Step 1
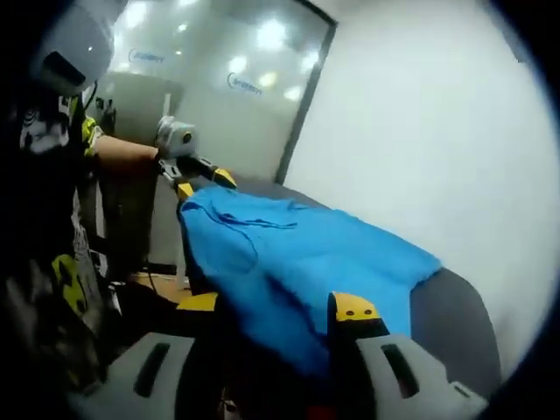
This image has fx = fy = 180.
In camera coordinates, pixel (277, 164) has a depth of one thousand two hundred sixty-six millimetres.
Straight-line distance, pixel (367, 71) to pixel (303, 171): seven hundred fifty-nine millimetres.
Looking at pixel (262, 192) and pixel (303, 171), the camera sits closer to pixel (262, 192).
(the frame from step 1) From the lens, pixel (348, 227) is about four hundred sixty-three millimetres away.
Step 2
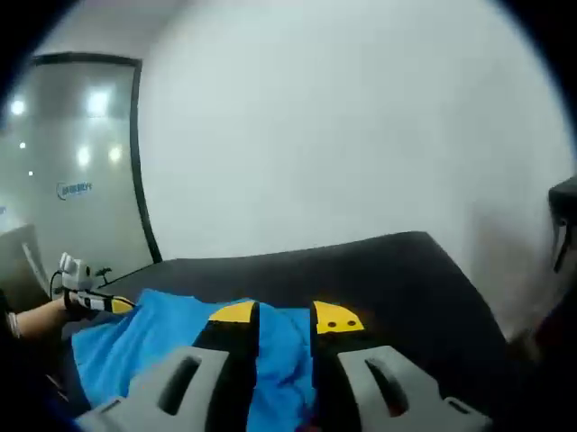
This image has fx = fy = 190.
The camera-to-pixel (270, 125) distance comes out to five hundred thirty-one millimetres.
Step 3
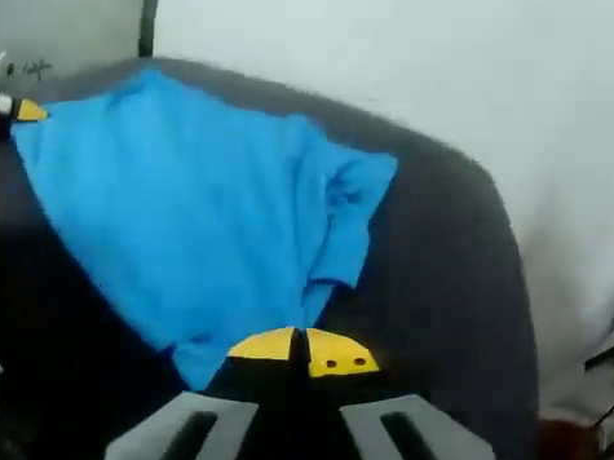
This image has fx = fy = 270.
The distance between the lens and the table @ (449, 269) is two hundred eight millimetres.
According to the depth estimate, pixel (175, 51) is seven hundred eighty-five millimetres from the camera.
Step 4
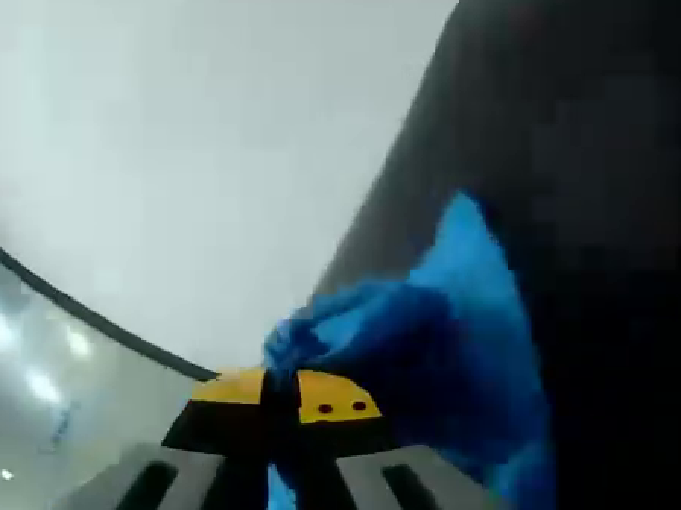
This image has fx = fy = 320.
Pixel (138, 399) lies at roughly eight hundred eighty-three millimetres from the camera.
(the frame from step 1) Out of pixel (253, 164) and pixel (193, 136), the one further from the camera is pixel (253, 164).
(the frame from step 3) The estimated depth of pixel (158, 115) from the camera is two hundred eighty millimetres.
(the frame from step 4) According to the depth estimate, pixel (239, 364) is one thousand twelve millimetres from the camera.
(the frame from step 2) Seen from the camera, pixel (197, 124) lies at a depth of six hundred forty-four millimetres.
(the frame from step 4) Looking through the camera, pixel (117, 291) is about eight hundred thirty-six millimetres away.
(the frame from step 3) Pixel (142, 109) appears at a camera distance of two hundred eighty-four millimetres.
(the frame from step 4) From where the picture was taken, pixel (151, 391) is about nine hundred thirty-one millimetres away.
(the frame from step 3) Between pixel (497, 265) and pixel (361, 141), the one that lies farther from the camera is pixel (361, 141).
